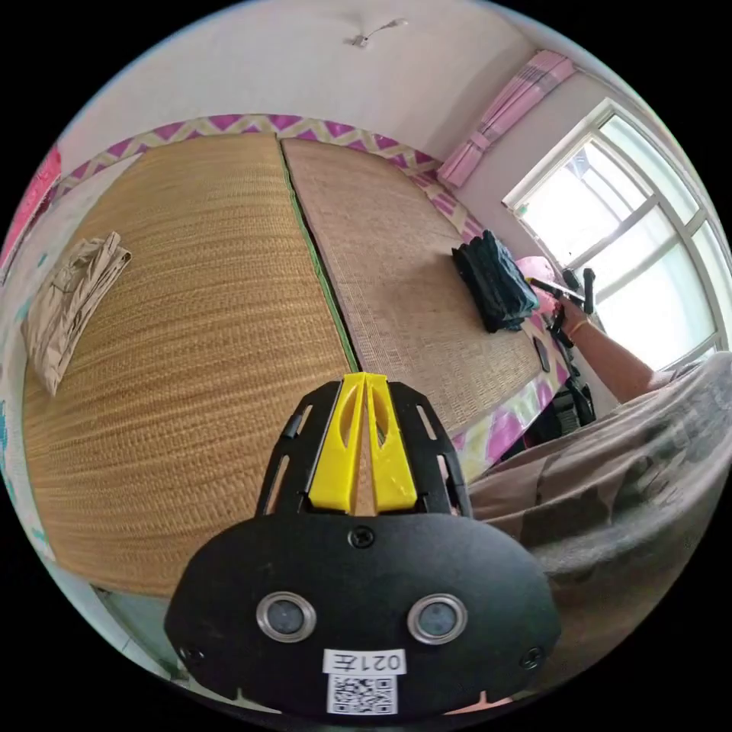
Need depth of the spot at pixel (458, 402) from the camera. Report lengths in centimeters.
Roughly 55.7 centimeters from the viewpoint.
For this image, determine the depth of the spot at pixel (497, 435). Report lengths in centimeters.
The depth is 58.6 centimeters.
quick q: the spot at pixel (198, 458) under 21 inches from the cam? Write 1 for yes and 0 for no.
1
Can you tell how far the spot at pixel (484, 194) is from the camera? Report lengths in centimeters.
Approximately 133.8 centimeters.
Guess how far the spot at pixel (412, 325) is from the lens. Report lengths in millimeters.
About 587 millimeters from the camera.
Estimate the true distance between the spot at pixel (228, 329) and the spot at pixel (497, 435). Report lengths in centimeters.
Roughly 77.0 centimeters in a straight line.
